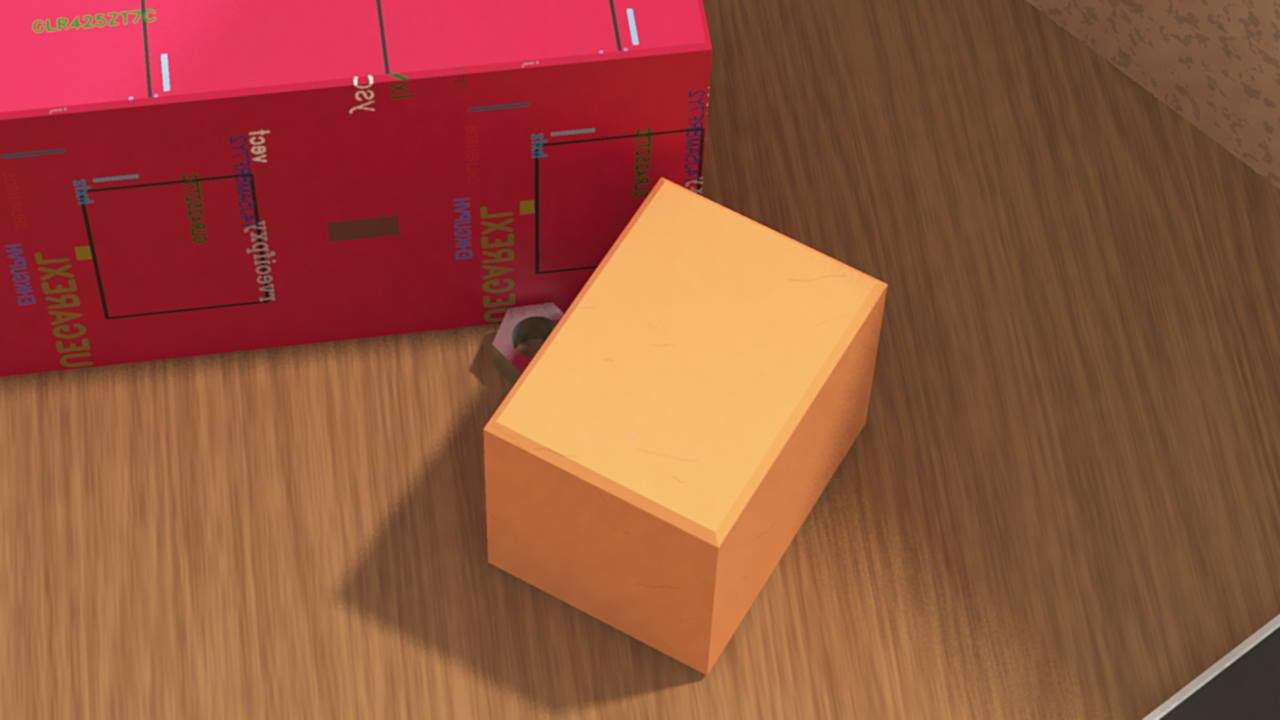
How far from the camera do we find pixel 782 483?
0.482 m

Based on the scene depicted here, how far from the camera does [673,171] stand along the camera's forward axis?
1.644ft

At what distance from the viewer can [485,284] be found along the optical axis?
0.520m

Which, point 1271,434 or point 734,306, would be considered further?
point 1271,434

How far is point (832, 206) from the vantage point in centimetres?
54.6

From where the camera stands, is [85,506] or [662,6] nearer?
[662,6]

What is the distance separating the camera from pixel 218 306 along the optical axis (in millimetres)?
515

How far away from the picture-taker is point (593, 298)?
1.584 feet

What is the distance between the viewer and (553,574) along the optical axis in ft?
1.628

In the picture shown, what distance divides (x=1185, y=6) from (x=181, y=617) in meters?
0.196

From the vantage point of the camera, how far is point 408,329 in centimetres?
52.8

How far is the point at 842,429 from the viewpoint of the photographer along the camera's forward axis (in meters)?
0.506

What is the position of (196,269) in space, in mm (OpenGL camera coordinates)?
(-70, 14, -505)

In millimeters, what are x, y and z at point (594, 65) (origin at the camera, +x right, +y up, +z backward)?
(-7, 44, -476)

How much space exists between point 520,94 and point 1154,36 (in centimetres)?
12.9

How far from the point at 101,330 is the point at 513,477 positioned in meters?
0.081

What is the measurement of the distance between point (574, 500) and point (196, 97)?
8.2cm

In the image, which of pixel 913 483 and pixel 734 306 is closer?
pixel 734 306

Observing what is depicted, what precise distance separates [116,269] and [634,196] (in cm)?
8.2

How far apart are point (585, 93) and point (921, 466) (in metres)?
0.087

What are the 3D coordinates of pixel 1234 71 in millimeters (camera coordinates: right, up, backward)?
(101, 49, -539)
